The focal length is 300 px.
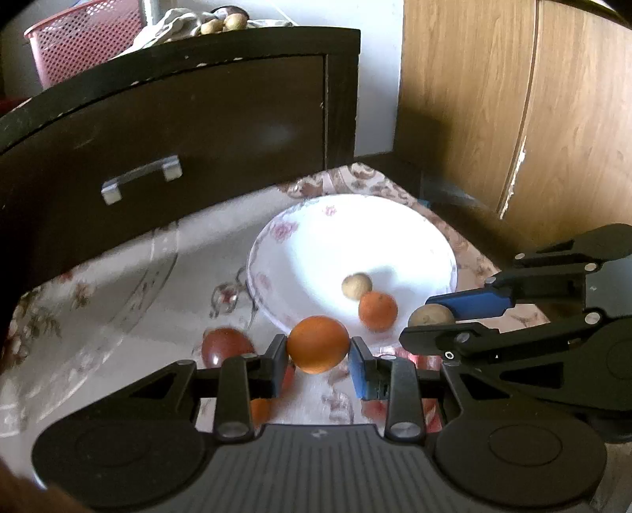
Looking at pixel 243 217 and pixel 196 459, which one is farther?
pixel 243 217

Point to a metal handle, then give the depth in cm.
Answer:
[172,169], 25.2 cm

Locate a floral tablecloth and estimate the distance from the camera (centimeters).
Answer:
(119, 300), 24.5 centimeters

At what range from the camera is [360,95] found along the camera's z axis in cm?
70.2

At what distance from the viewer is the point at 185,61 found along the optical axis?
198mm

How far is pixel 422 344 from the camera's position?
149 millimetres

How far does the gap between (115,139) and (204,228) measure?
14.0 centimetres

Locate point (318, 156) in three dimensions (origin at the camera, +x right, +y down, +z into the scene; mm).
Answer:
(1, -146, 344)

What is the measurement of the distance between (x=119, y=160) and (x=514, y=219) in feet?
2.435

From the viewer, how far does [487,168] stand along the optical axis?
0.586 m

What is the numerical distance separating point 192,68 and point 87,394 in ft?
1.012

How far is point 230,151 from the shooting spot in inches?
11.31

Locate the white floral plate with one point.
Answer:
(415, 225)

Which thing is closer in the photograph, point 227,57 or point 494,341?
point 494,341

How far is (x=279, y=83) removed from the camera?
0.859 ft

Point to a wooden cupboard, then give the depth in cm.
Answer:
(514, 111), 45.5 cm

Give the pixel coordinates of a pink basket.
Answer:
(85, 43)

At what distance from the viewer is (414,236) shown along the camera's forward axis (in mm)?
268

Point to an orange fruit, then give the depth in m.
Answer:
(318, 343), 0.135 m

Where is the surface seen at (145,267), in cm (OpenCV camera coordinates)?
(-18.1, -0.6, 27.1)

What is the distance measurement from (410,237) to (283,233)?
120mm

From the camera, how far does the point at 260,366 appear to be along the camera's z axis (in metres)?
0.107

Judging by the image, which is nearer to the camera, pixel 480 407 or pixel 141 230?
pixel 480 407
